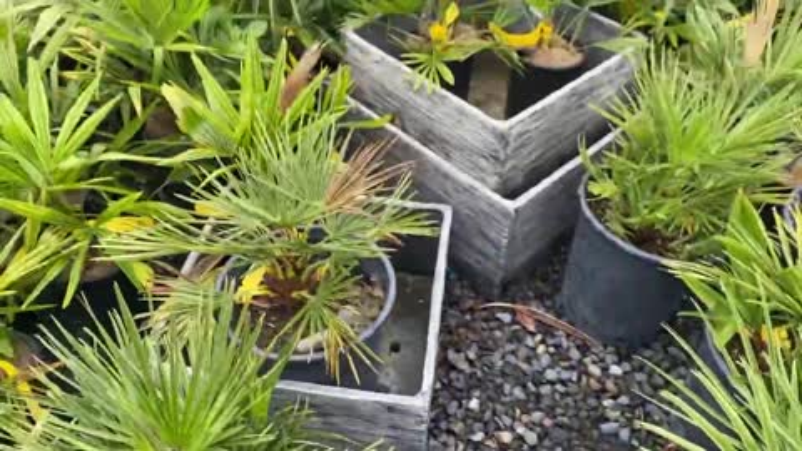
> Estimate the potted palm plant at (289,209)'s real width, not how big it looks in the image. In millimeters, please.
546 millimeters
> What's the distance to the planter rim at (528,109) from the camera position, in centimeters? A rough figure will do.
265 centimeters
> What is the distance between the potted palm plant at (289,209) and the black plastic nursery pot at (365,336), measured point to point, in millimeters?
267 millimeters
